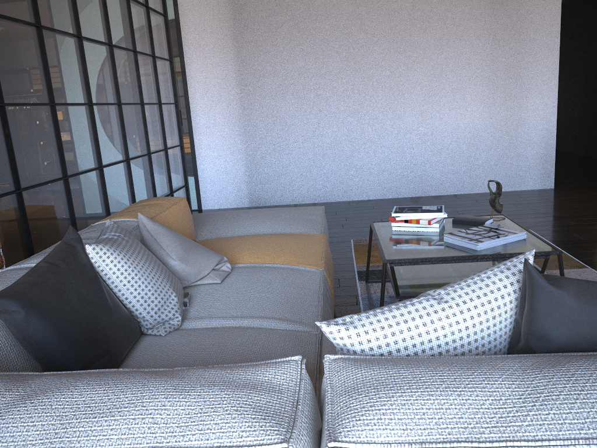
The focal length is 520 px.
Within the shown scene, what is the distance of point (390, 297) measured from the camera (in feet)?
9.53

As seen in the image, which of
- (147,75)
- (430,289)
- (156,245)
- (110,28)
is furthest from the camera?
(147,75)

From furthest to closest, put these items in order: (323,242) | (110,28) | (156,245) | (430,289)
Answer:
(110,28) → (323,242) → (430,289) → (156,245)

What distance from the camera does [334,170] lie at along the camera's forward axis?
5795mm

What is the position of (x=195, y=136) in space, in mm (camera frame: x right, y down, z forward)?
(-1155, -1022, 5802)

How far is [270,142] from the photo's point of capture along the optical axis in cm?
577

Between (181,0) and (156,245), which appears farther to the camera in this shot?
(181,0)

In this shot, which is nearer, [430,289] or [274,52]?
[430,289]

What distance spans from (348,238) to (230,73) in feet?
8.26

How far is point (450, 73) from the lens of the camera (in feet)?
18.0

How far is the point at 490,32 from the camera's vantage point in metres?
5.36

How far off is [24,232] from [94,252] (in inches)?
38.4

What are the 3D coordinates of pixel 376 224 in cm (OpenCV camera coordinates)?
(44, -1, 291)

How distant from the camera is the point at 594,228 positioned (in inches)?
158

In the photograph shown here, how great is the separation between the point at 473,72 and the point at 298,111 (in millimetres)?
1900

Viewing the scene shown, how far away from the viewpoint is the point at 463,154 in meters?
5.67

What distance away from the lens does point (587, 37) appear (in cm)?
777

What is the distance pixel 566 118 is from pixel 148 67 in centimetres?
728

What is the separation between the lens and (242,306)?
1838 mm

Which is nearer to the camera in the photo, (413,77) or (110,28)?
(110,28)

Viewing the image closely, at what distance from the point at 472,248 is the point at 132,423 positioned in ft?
6.16

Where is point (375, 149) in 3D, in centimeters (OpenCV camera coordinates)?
(85, -86, 571)

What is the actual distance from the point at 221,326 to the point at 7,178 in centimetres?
124
